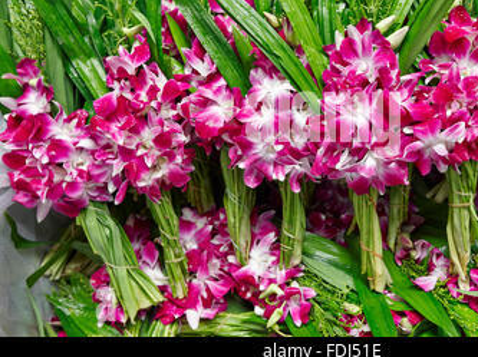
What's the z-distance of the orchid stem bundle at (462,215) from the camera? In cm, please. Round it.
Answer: 79
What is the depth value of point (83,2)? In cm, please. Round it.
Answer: 80
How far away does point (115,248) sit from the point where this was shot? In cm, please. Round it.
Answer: 78
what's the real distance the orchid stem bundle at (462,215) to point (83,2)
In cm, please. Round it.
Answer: 48
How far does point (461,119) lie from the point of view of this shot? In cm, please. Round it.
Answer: 70
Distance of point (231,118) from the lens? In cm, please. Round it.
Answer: 71
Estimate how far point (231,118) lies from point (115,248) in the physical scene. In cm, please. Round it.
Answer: 21
